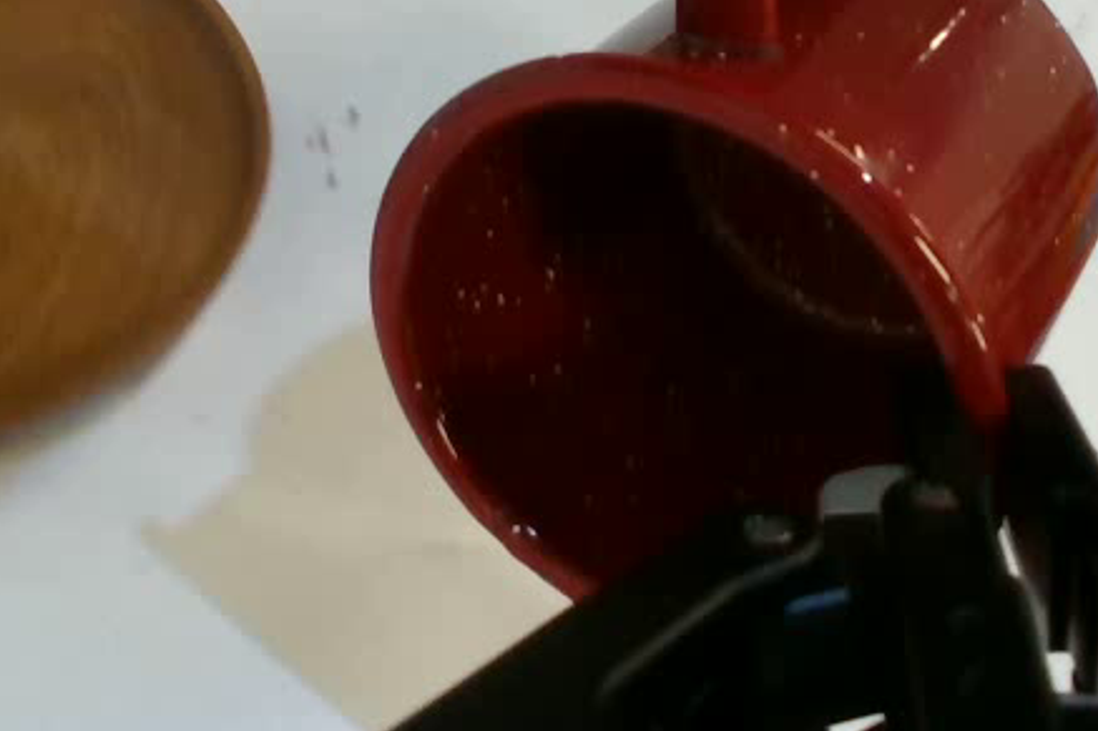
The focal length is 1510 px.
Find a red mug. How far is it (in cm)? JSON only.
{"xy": [679, 254], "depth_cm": 25.4}
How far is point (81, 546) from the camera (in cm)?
29.0
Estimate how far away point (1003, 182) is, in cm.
18.9
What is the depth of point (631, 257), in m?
0.248
